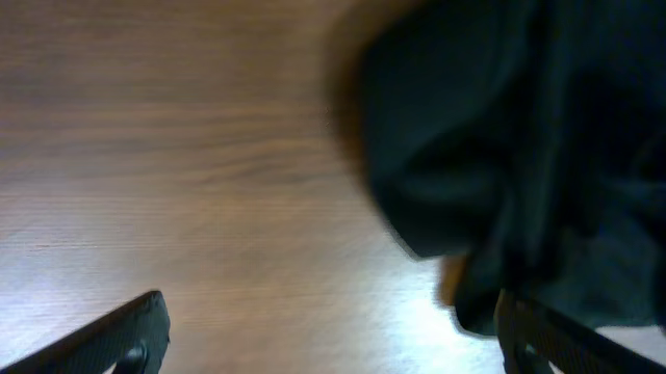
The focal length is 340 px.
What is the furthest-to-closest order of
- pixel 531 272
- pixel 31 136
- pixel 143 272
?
1. pixel 531 272
2. pixel 143 272
3. pixel 31 136

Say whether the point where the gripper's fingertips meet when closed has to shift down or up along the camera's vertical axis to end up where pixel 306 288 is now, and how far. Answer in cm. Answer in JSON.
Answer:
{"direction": "down", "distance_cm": 2.0}

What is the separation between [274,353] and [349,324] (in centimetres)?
4.5

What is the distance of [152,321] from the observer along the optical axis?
0.087m

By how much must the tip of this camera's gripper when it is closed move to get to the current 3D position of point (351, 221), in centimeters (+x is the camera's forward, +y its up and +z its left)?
(8.0, 1.6, -1.0)

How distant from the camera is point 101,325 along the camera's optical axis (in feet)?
0.233

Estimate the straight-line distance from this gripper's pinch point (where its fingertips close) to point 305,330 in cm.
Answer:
10.4

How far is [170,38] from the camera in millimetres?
139

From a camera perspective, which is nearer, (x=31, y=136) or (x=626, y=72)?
(x=31, y=136)

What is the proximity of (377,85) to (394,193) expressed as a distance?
53 mm

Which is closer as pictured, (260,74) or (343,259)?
(260,74)

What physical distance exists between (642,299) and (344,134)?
0.191m

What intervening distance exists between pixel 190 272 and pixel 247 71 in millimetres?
101

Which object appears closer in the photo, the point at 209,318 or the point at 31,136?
the point at 31,136

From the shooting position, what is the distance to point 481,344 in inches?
8.46

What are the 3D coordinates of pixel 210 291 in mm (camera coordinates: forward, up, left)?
(171, -53, 62)

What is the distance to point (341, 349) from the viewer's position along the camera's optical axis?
19.6cm

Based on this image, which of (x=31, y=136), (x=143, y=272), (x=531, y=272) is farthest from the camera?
(x=531, y=272)

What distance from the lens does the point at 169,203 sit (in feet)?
0.510

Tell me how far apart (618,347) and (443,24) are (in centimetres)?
13.2

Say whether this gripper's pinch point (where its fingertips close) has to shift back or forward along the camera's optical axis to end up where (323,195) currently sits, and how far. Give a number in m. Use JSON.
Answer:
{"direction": "forward", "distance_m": 0.074}

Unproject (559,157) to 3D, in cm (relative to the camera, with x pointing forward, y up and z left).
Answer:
(16.8, 1.5, -11.3)

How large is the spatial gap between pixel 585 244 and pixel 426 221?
0.085 metres

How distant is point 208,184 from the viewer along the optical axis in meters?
0.157

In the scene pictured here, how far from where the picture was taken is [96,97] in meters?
0.139

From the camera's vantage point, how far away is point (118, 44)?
136 mm

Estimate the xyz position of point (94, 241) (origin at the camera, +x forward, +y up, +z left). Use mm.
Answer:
(154, -25, 110)
